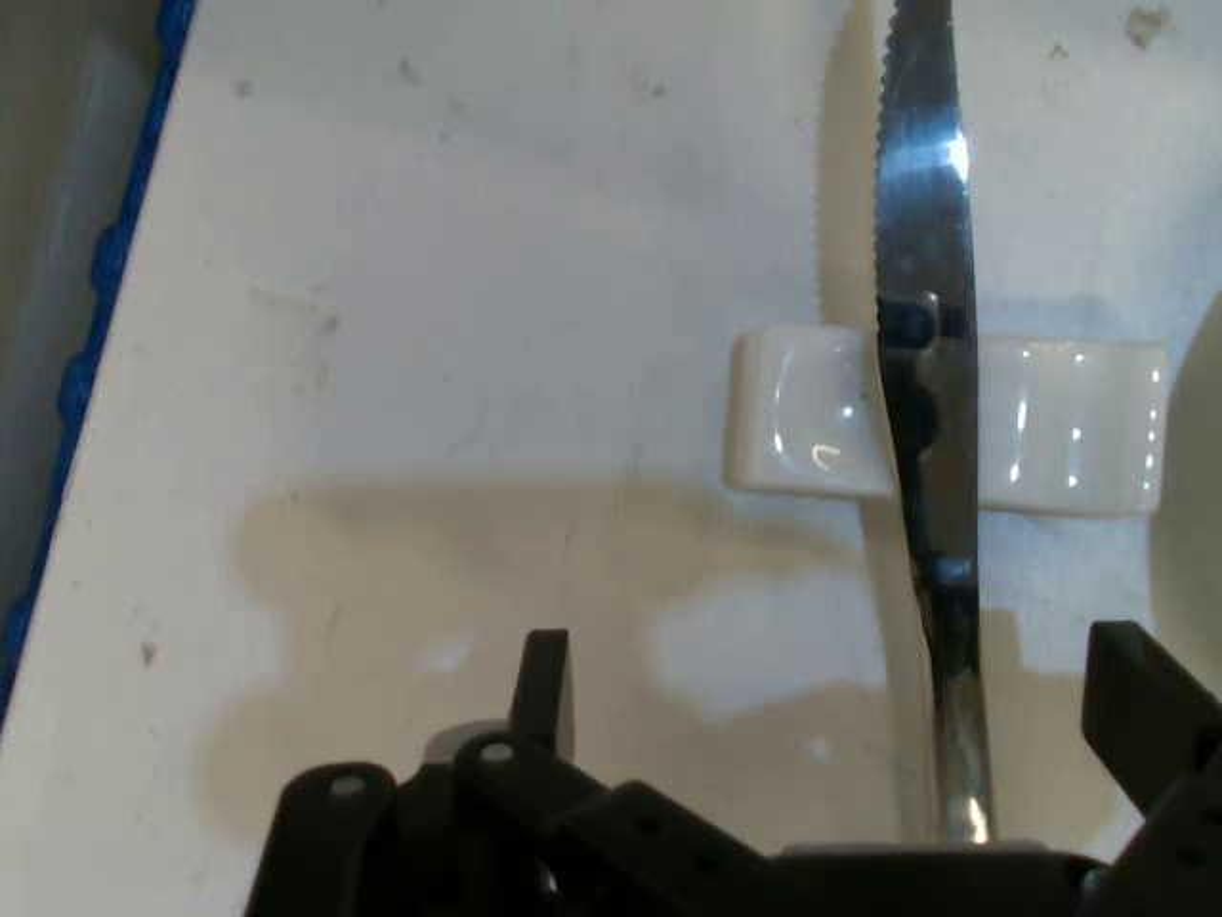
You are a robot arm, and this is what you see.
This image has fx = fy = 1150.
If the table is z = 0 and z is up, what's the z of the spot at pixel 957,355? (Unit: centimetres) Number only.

1.6

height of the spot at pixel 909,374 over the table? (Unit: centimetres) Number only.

1.5

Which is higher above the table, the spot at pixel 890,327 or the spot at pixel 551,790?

spot at pixel 551,790

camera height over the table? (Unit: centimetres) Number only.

23.1

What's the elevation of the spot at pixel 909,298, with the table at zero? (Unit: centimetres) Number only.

1.5

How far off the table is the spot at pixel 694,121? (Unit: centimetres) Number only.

0.0

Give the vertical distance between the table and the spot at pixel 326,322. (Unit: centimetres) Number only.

0.0

